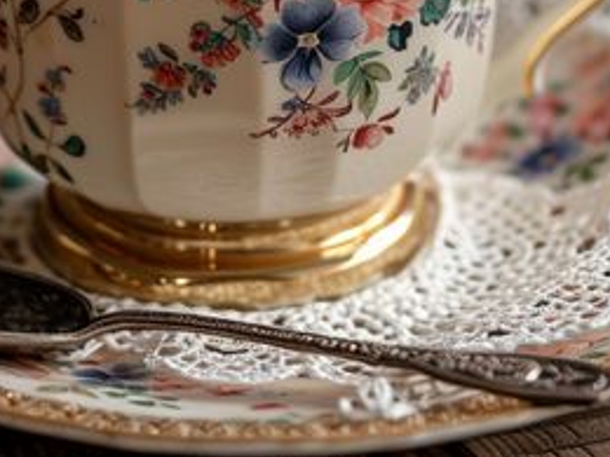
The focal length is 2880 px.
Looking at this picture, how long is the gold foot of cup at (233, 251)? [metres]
0.053 m
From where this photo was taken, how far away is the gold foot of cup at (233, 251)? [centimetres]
38.8 cm
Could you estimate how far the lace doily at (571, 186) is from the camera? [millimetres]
413 mm
